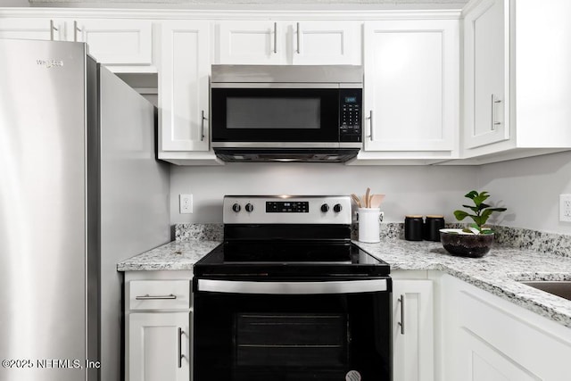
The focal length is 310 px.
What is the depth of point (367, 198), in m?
1.797
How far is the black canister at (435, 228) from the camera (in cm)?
184.3
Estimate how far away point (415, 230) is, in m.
1.845
